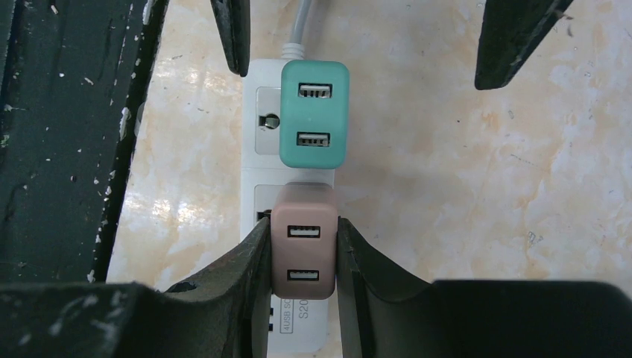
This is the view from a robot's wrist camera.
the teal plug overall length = 3.9 cm
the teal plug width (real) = 2.5 cm
